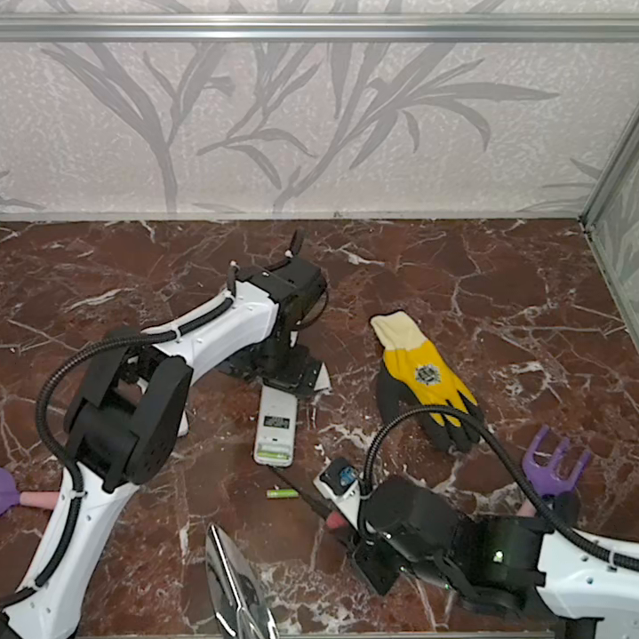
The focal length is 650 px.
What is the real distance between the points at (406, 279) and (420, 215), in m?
0.184
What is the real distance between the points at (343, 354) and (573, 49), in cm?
60.3
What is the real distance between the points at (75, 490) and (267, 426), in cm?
38.6
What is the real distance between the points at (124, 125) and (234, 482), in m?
0.620
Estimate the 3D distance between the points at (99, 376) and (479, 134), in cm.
84.2
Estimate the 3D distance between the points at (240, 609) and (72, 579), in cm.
26.1
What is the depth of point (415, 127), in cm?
115.0
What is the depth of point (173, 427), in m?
0.624
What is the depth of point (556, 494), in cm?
87.4
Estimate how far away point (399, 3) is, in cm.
97.2
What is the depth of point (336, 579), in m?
0.838
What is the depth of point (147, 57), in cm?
103.7
